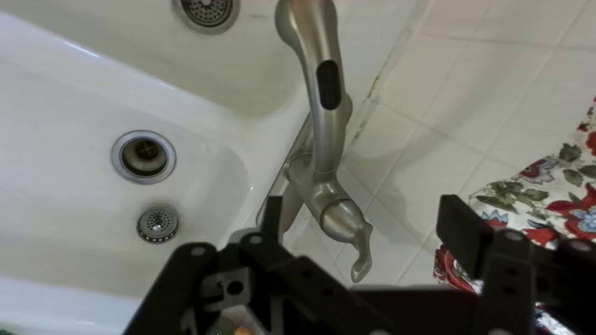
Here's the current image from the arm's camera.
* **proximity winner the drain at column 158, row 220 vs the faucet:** The faucet
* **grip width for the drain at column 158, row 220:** 79 millimeters
